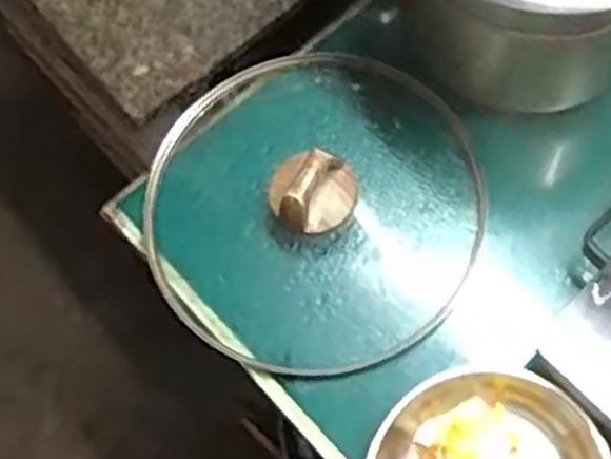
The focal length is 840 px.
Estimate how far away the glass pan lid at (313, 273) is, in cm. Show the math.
Opposite edges: (140, 216), (488, 214)
True size ≈ 28.6 cm
Size in the image = √((488 − 140)² + (216 − 214)²) = 348 px
Distance = focal length × true size / size in the image = 840 × 28.6 / 348 = 69.0 cm
